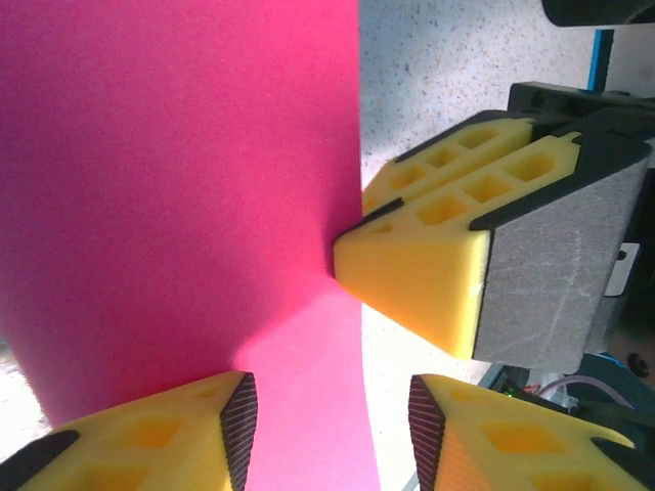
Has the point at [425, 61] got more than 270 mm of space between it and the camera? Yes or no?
No
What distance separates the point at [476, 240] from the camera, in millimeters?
It's roughly 82 mm from the lens.
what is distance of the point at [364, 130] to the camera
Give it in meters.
0.181 m.
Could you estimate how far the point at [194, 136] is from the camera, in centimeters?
I'd say 7.7 cm.
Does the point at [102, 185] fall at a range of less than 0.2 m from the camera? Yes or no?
Yes
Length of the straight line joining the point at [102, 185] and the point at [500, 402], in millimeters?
The distance is about 81 mm.
